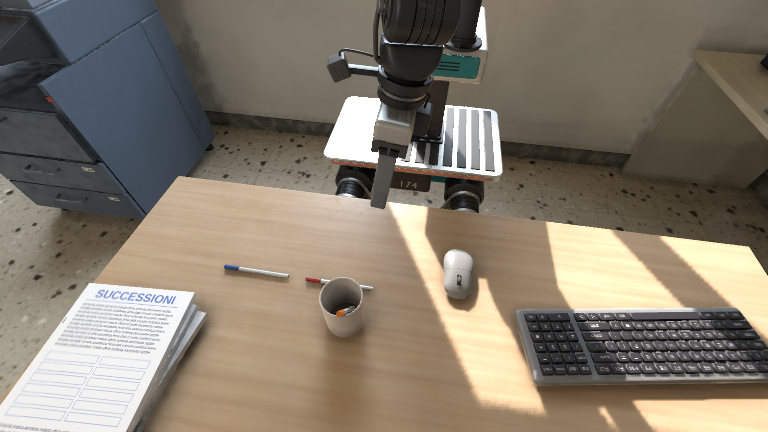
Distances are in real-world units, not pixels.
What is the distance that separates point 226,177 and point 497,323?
1.78 m

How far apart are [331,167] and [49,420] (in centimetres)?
163.9

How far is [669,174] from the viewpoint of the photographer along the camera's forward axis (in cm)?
194.0

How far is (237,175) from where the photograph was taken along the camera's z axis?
77.76 inches

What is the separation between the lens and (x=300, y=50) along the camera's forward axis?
1815mm

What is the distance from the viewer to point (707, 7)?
139.8cm

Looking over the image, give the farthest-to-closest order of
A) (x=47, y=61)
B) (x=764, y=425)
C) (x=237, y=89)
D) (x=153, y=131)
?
(x=237, y=89) > (x=153, y=131) > (x=47, y=61) > (x=764, y=425)

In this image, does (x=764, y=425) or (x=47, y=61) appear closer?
(x=764, y=425)

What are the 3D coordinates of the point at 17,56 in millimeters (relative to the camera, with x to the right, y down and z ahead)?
(-1157, -504, 1076)

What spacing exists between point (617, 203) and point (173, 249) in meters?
2.06

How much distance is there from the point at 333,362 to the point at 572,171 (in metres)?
1.92

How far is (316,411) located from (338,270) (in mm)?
267

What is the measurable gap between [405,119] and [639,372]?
58.2cm

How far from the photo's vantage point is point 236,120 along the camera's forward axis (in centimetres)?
223.1

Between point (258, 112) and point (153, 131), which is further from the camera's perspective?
point (258, 112)

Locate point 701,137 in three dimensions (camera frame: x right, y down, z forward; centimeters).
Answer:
(162.4, -40.2, 174.4)

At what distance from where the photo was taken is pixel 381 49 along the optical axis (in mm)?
388

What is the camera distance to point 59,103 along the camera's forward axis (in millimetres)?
1196

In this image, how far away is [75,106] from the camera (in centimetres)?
125.1

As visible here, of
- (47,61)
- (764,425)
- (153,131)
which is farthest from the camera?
(153,131)

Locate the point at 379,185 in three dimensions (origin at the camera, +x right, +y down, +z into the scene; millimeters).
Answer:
(-7, -45, 507)

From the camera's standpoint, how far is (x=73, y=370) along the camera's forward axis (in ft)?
1.81
